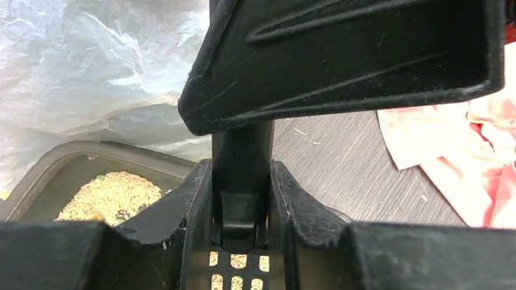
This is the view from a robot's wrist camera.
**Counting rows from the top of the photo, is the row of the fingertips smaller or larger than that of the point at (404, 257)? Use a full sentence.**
The row number is smaller for the fingertips.

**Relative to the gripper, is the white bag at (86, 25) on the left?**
yes

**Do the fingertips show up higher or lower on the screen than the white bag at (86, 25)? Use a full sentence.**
The fingertips are lower in the image.

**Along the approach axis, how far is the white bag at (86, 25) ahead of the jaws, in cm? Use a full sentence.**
The along-axis distance from the fingertips to the white bag at (86, 25) works out to 11 cm.

